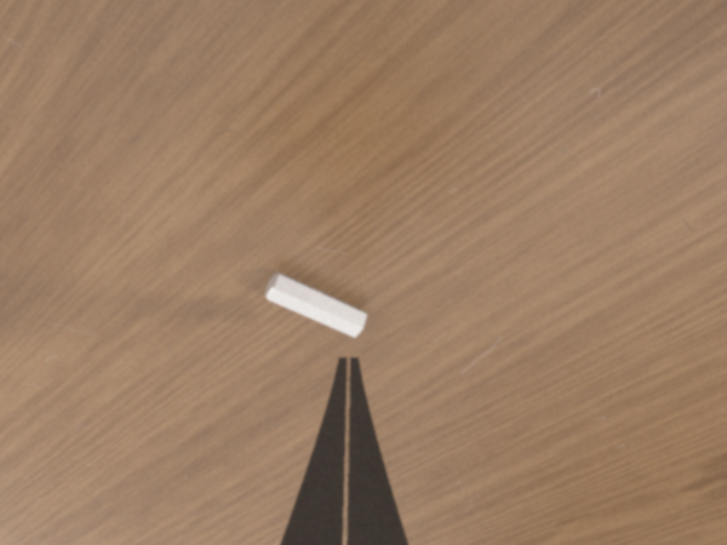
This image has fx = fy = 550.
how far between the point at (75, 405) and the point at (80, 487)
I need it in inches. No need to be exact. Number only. 2
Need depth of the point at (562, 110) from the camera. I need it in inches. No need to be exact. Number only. 5
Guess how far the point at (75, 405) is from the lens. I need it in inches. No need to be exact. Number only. 8
